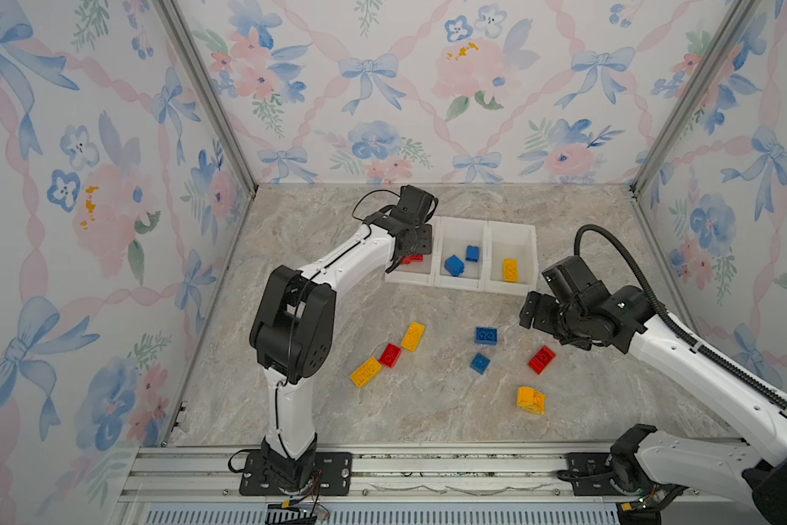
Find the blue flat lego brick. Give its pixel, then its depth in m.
(484, 336), 0.914 m
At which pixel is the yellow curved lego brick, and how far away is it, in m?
(511, 268), 1.027 m
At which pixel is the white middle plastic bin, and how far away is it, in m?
(462, 244), 1.088 m
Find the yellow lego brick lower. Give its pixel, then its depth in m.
(361, 376), 0.856 m
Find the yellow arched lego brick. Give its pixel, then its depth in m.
(528, 398), 0.807 m
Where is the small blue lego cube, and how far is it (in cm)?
(480, 363), 87.3 cm
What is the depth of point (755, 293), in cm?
83.5
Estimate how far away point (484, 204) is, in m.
1.193
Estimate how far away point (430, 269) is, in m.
0.974
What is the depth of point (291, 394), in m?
0.557
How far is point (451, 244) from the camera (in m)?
1.089
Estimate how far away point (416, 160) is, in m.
1.202
